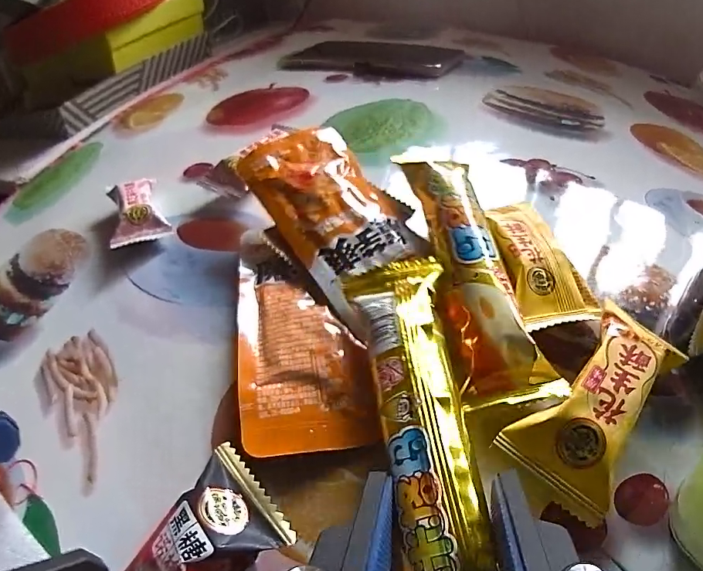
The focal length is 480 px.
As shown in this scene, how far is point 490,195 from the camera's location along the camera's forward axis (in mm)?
239

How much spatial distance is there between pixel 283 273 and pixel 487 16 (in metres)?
0.511

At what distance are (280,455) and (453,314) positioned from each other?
7.1 cm

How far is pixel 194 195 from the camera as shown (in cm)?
27.2

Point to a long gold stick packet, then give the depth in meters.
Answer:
(433, 455), 0.114 meters

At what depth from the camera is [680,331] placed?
0.502ft

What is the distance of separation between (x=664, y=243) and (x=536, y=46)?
1.221 feet

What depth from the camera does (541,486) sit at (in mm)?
120

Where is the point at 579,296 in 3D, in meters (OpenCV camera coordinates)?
(0.084, 0.002, 0.163)

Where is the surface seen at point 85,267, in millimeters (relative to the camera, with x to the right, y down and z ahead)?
(-150, -15, 238)

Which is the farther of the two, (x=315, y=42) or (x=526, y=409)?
(x=315, y=42)

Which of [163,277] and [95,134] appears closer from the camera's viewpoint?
[163,277]

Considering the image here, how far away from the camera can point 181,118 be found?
1.229 feet

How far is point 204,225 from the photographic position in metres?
0.246

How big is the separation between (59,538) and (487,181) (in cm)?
25.9

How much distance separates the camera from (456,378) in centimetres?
14.0

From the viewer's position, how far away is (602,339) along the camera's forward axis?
5.44 inches

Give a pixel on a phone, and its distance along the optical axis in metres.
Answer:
(375,59), 0.410 metres

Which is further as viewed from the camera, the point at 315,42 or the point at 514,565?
the point at 315,42
